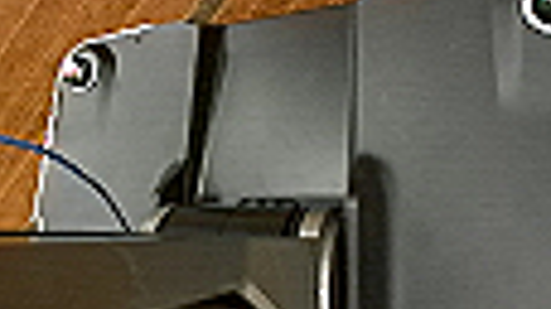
The distance from the camera to point (282, 60) is 50.9 centimeters.
In this image, the depth of point (99, 118) is roughly 54.2 centimeters.
Looking at point (316, 113) and point (36, 26), the one further back is point (36, 26).
